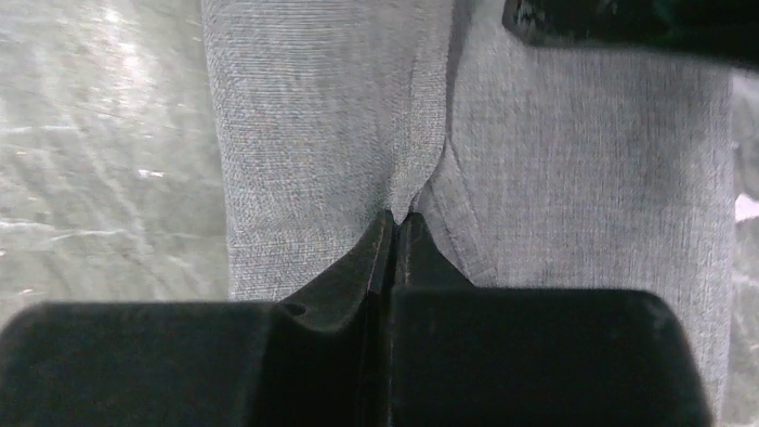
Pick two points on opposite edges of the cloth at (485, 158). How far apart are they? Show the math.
Physical size ≈ 17.0 cm
Opposite edges: (222, 158), (731, 158)
Size in the image = 731 − 222 = 509 px
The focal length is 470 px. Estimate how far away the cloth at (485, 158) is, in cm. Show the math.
Depth = focal length × physical size ÷ size in the image = 470 × 17.0 ÷ 509 = 15.7 cm
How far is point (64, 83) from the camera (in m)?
0.14
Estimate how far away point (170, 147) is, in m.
0.14
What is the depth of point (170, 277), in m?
0.15
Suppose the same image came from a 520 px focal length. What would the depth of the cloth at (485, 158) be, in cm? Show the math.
Depth = focal length × physical size ÷ size in the image = 520 × 17.0 ÷ 509 = 17.4 cm
